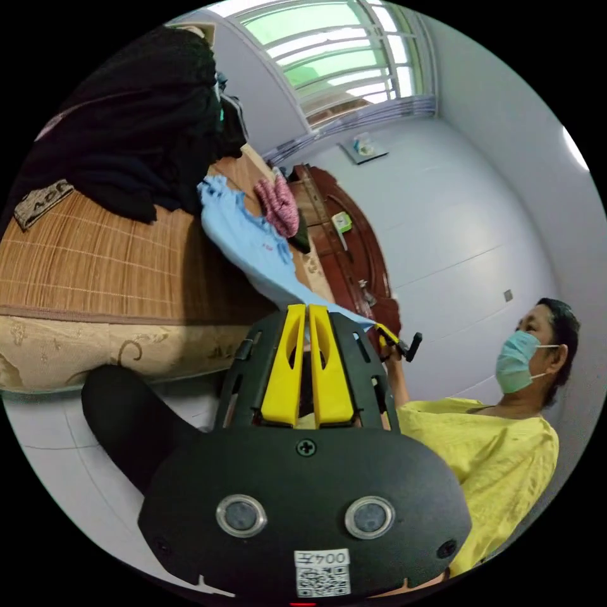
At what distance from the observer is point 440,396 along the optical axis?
121.4 cm

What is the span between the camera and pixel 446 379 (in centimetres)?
120.4

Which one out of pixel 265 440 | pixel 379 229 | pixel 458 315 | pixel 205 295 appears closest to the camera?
pixel 265 440

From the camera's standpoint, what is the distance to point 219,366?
0.40 m

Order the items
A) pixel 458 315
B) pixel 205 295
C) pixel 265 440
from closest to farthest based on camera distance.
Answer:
pixel 265 440, pixel 205 295, pixel 458 315

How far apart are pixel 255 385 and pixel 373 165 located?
2404mm

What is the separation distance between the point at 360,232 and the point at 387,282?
0.53m

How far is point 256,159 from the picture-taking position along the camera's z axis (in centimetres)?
112.0

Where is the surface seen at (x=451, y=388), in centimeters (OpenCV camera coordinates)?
(130.1, 70.7, 117.3)

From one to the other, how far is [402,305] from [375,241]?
2.103 feet

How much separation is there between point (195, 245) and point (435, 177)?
2.33 meters

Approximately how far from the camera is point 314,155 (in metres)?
1.85

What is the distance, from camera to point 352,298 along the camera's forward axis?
1.37 meters

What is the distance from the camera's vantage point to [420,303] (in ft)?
4.46

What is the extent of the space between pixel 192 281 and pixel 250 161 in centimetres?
121.1

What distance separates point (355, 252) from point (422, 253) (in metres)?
0.62

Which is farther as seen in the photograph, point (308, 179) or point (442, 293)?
point (308, 179)

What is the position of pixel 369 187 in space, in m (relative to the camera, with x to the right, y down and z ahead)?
(0.690, -1.307, 1.581)

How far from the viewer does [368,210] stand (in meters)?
1.58

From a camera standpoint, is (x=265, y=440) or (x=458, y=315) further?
(x=458, y=315)

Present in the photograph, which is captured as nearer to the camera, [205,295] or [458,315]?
[205,295]

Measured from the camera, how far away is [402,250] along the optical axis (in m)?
1.44

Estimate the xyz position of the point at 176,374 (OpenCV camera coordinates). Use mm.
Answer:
(-283, 143, 314)
